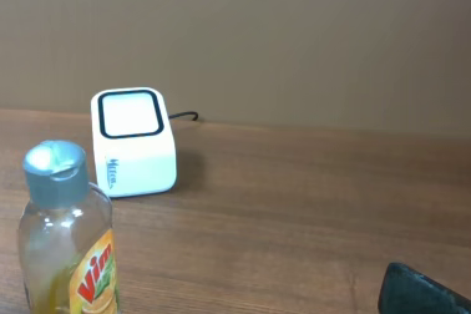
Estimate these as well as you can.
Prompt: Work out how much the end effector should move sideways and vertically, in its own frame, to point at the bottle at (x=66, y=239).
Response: To center the bottle at (x=66, y=239) on the tool axis, the gripper moves 62 mm left and 65 mm down.

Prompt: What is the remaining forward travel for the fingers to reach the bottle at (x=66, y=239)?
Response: Along the tool axis, the bottle at (x=66, y=239) sits beyond the tool tip by 94 mm.

